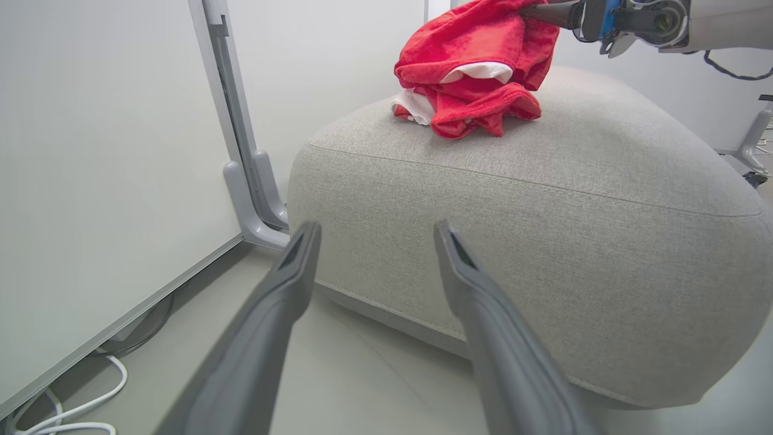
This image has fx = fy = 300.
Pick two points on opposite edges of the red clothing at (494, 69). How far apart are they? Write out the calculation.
Real span ≈ 18.5 cm
Edge pixels: (394, 69), (549, 69)
Span in the image = 549 - 394 = 155 px
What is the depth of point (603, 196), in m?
0.26
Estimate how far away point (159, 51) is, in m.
0.44
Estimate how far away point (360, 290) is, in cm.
43.2
